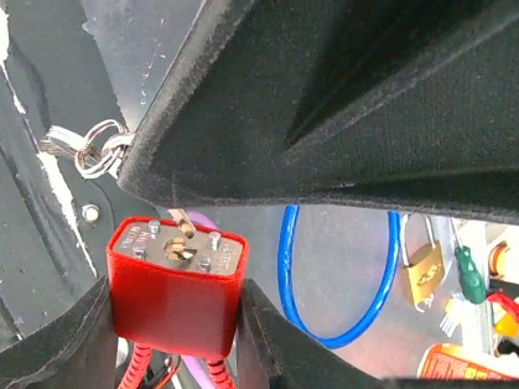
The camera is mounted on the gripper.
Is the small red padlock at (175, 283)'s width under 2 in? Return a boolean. True
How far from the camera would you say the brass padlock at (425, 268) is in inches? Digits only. 22.3
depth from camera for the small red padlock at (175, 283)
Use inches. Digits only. 4.5
